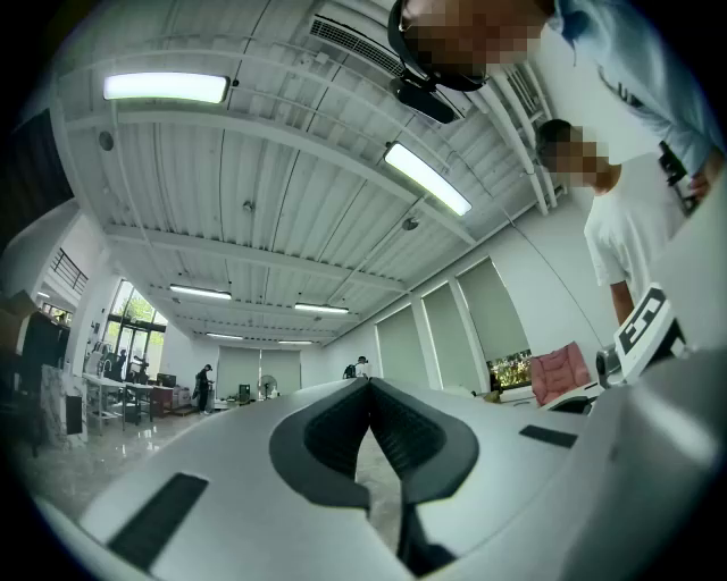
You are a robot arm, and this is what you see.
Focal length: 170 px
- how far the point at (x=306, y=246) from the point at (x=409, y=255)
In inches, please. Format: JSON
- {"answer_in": 67.4}
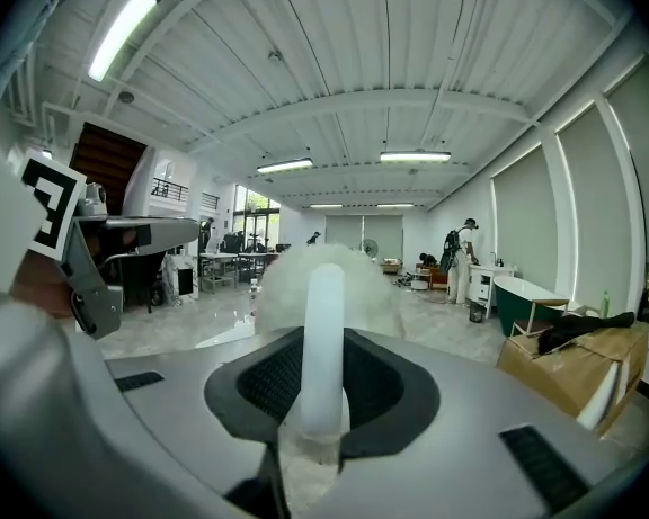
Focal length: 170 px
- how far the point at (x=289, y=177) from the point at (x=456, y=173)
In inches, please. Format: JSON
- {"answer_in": 150.1}
